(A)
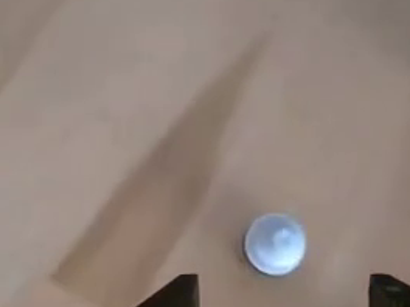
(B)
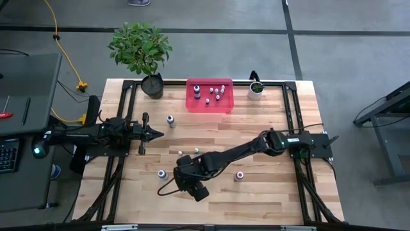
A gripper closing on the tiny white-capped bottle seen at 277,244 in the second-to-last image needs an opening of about 1.7cm.
